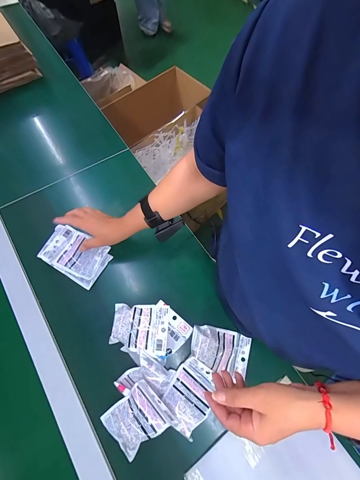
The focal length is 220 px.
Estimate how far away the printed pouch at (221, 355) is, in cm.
47.5
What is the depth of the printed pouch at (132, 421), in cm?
41.1
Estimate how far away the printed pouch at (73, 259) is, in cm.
54.4
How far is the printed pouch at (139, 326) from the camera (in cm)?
47.8
